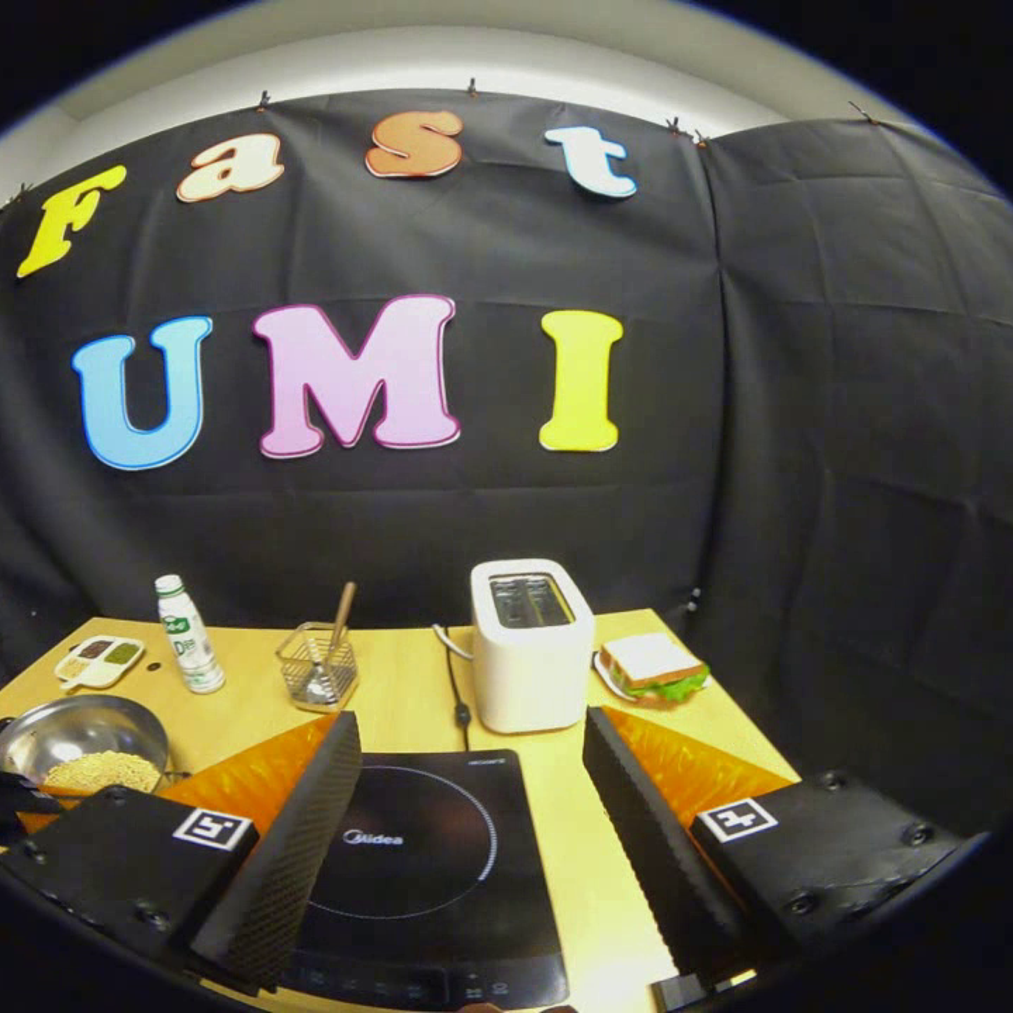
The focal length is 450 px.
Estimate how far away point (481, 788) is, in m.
0.34
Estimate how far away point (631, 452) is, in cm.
87.8
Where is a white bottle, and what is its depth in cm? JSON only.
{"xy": [186, 631], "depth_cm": 52.1}
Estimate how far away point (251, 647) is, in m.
0.69
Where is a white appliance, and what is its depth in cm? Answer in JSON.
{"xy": [529, 609], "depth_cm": 49.9}
